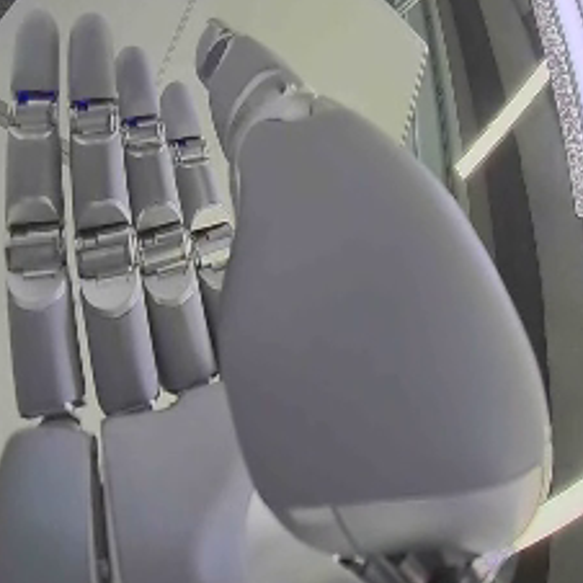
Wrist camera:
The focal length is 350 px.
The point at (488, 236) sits 85.9 inches from the camera.
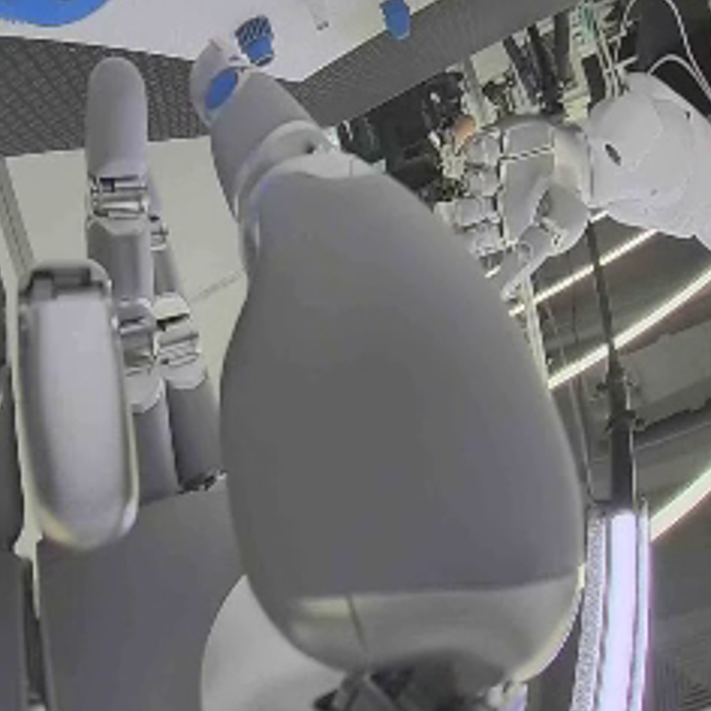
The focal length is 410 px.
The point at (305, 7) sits 8.2 inches from the camera.
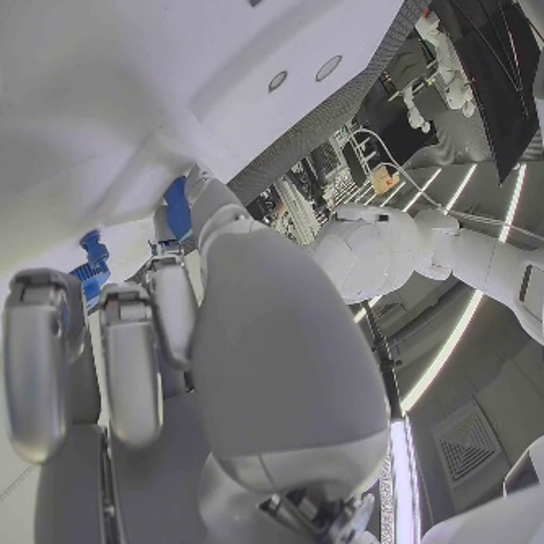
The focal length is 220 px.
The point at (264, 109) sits 5.1 inches from the camera.
